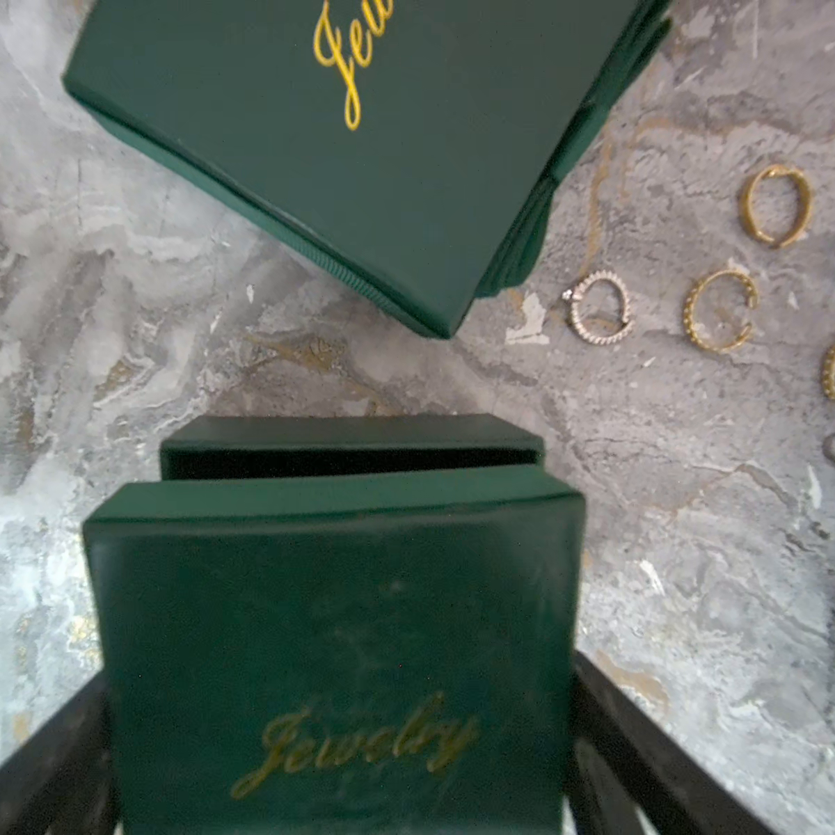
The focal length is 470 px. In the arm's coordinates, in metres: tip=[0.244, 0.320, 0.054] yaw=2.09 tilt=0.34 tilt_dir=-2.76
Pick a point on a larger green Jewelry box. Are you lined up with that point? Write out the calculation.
Larger green Jewelry box: pixel (390, 129)
Where the gripper would land: (354, 678)
Offset right in the image ≈ 0.006 m
Offset up in the image ≈ 0.100 m
Image right, in the arm's axes = (cos(yaw), sin(yaw)) = (cos(2.09), sin(2.09)) = (-0.496, 0.868)
Image up, in the arm's axes = (-sin(yaw), cos(yaw)) = (-0.868, -0.496)
Move = offset right × image right + offset up × image up = 0.006 × (-0.496, 0.868) + 0.100 × (-0.868, -0.496) = (-0.090, -0.044) m
New position = tip + move = (0.244, 0.320) + (-0.090, -0.044) = (0.154, 0.276) m
Distance to move = √((-0.090)² + (-0.044)²) = 0.100 m
Lined up (within 0.02 m)? 0.100 ≥ 0.02, so no
